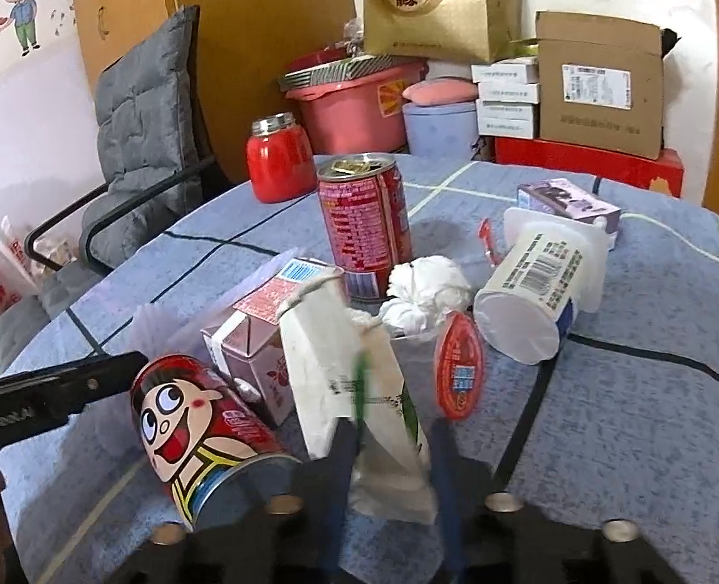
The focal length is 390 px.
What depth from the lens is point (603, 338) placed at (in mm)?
180

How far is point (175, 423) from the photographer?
4.98 inches

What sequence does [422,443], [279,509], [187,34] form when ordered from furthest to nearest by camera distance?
[187,34] > [422,443] > [279,509]

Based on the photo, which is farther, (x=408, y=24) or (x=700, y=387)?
(x=408, y=24)

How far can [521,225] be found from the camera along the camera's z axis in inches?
7.73

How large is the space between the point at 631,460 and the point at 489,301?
0.098 meters

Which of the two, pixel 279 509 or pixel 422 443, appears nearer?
pixel 279 509

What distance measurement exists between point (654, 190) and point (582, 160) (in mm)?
154

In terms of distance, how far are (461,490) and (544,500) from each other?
0.075 metres

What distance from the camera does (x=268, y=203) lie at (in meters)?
0.453

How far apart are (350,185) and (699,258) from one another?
27.7 cm

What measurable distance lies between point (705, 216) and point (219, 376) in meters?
0.452

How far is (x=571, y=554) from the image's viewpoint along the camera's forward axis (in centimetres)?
5.2

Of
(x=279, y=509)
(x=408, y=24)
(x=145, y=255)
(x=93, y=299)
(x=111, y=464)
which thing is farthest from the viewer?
(x=408, y=24)

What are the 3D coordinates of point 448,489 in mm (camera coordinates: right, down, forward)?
(20, 44, 77)

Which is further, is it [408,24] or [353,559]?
[408,24]

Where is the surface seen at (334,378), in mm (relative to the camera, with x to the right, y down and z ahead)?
(-8, 27, 121)

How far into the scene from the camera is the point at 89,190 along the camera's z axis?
114.5cm

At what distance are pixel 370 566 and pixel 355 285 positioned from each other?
0.165 m

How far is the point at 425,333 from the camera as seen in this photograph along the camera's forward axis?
7.70 inches

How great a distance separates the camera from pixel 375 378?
11.0cm

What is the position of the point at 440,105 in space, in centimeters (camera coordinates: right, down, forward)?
(16.4, -40.2, 74.3)

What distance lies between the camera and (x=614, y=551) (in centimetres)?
4.8
